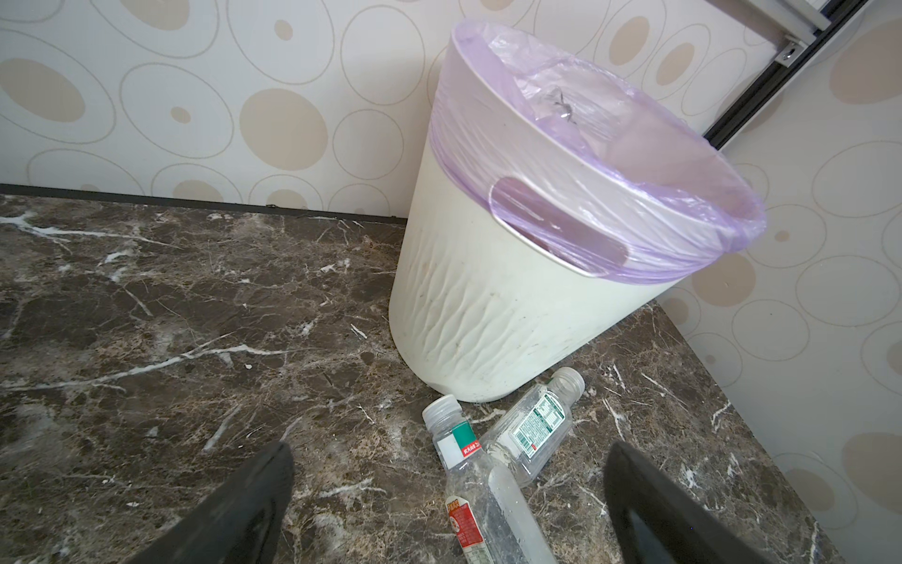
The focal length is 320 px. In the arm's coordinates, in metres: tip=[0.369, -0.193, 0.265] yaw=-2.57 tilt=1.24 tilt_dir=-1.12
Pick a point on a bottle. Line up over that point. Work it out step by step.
Bottle: pixel (493, 521)
Spot straight below the gripper: (344, 551)
Gap right in the picture: about 0.114 m
Gap up in the picture: about 0.016 m
Picture right, in the arm's axes = (cos(yaw), sin(yaw)) = (cos(-2.57), sin(-2.57)) = (-0.841, -0.541)
Picture up, in the arm's axes = (-sin(yaw), cos(yaw)) = (0.541, -0.841)
Move = gap right * picture right + gap up * picture up = 0.114 * (-0.841, -0.541) + 0.016 * (0.541, -0.841) = (-0.087, -0.075) m
Target = tip + move = (0.369, -0.193) + (-0.087, -0.075) = (0.282, -0.268) m
Distance to move = sqrt((-0.087)^2 + (-0.075)^2) = 0.115 m
Already lined up (within 0.02 m)? 0.115 >= 0.02, so no
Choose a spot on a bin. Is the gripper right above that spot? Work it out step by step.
Bin: pixel (578, 200)
Spot straight below the gripper: (344, 551)
Gap right in the picture: about 0.064 m
Gap up in the picture: about 0.116 m
Picture right, in the arm's axes = (cos(yaw), sin(yaw)) = (cos(-2.57), sin(-2.57)) = (-0.841, -0.541)
Picture up, in the arm's axes = (-sin(yaw), cos(yaw)) = (0.541, -0.841)
Move = gap right * picture right + gap up * picture up = 0.064 * (-0.841, -0.541) + 0.116 * (0.541, -0.841) = (0.009, -0.132) m
Target = tip + move = (0.369, -0.193) + (0.009, -0.132) = (0.378, -0.325) m
Distance to move = sqrt(0.009^2 + (-0.132)^2) = 0.132 m
Lined up (within 0.02 m)? 0.132 >= 0.02, so no
